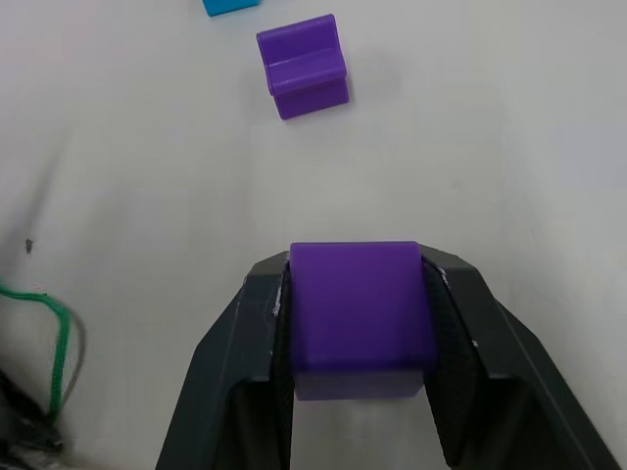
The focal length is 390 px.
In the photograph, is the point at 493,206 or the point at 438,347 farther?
the point at 493,206

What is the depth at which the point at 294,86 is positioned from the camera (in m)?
0.133

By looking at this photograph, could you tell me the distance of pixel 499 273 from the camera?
0.359 feet

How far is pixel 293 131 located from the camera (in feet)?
0.472

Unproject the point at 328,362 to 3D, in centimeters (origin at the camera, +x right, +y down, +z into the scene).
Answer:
(0.3, 2.5, 7.3)

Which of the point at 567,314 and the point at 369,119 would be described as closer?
the point at 567,314

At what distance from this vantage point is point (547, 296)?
0.105 m

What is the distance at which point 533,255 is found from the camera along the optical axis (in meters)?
0.111

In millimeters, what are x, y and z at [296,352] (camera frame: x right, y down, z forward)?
(-3, 23, 73)

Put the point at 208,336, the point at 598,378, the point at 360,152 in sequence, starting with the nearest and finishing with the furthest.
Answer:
1. the point at 208,336
2. the point at 598,378
3. the point at 360,152

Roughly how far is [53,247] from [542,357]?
14.5cm

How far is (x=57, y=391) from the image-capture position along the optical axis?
10.5 centimetres

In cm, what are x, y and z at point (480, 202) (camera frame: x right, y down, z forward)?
(5.2, -0.9, 12.0)

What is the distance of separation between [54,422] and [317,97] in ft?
0.419

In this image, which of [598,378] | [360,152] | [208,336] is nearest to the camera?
[208,336]

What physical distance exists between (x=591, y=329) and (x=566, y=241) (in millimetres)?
26

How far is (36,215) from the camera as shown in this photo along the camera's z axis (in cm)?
13.9

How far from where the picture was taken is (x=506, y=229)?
115 mm

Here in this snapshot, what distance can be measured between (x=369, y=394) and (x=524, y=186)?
0.268 ft

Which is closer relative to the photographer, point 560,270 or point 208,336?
point 208,336

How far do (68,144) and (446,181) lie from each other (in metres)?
0.149

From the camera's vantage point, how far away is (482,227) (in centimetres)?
11.6
